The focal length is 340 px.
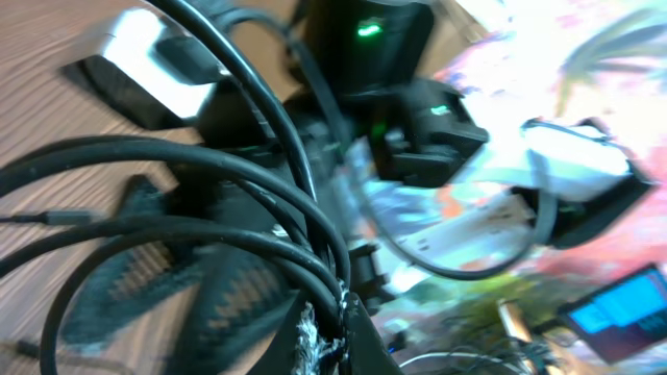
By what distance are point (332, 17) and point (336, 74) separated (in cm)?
3.1

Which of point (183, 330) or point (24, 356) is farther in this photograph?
point (24, 356)

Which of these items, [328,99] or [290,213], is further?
[328,99]

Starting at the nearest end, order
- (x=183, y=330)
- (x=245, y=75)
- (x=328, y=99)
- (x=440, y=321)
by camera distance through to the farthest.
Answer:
(x=245, y=75), (x=183, y=330), (x=328, y=99), (x=440, y=321)

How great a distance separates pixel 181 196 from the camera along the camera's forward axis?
0.173m

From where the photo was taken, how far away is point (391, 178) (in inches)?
9.30

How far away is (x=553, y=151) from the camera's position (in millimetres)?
291

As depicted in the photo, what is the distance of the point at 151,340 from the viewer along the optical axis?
14.37 inches

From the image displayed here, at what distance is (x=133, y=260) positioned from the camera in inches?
6.09

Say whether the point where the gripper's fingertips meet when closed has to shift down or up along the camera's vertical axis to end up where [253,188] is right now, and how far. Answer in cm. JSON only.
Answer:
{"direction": "up", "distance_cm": 3.4}

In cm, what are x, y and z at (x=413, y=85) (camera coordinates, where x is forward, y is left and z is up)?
(22.4, -5.2, 6.8)

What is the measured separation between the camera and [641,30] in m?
0.763

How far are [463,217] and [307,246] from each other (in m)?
0.378

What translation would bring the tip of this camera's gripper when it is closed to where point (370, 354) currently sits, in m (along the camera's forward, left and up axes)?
(-0.035, -0.007, 0.004)

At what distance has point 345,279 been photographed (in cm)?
9.3

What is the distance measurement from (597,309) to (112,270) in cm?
155.0

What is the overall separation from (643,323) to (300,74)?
162.6cm

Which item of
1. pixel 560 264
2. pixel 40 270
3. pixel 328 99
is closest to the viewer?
pixel 328 99

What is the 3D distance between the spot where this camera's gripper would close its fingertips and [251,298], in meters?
0.044

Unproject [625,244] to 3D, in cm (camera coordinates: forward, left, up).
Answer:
(119.3, -103.7, -20.0)

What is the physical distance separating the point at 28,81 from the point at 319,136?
442 mm

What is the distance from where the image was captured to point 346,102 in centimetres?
20.8

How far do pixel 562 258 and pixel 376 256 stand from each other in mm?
1181

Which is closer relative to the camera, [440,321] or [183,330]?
[183,330]

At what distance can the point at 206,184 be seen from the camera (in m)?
0.155

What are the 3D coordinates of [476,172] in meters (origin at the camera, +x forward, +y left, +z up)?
(0.270, -0.114, 0.013)

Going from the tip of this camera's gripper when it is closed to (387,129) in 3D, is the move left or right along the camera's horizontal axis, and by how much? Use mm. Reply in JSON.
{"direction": "right", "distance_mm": 36}
